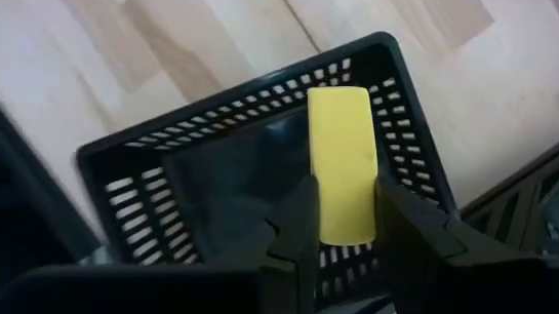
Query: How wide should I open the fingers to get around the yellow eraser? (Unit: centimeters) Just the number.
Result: 2.2
